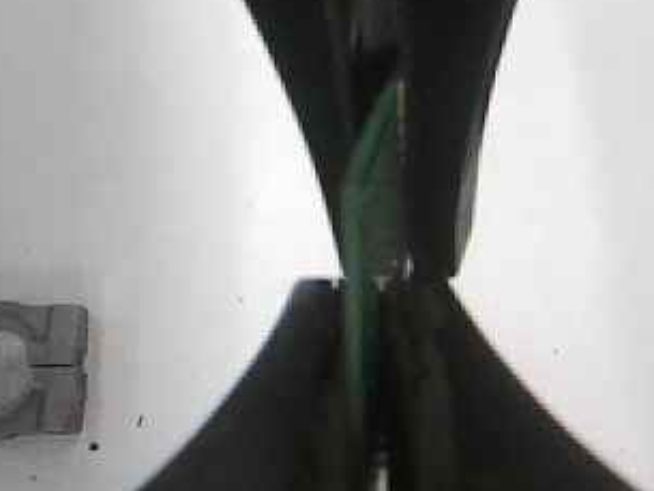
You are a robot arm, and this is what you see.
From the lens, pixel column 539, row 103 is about 35 cm away.
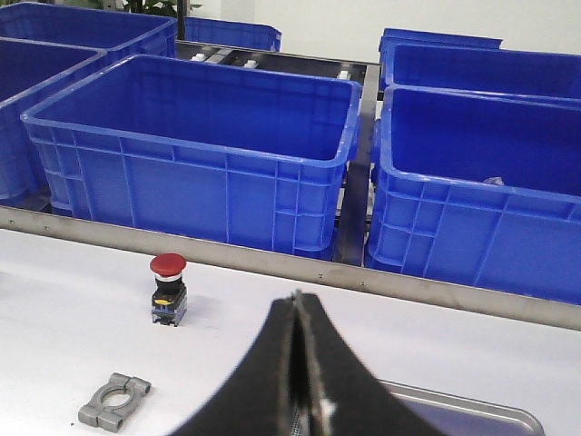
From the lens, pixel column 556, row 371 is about 49 cm away.
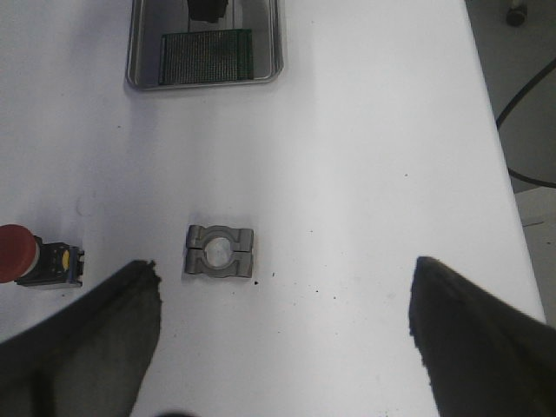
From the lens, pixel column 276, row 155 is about 37 cm away.
